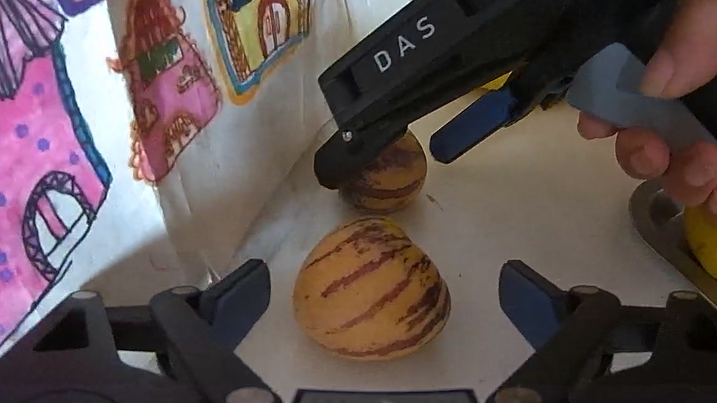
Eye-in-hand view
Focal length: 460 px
Based on the photo, is the large striped melon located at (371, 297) too wide to grip with fingers that open to 0.09 m?
A) Yes
B) No
Answer: B)
The large striped melon is where the metal tray located at (665, 239) has to end up. Which way does it move, left or right?
A) left
B) right
Answer: A)
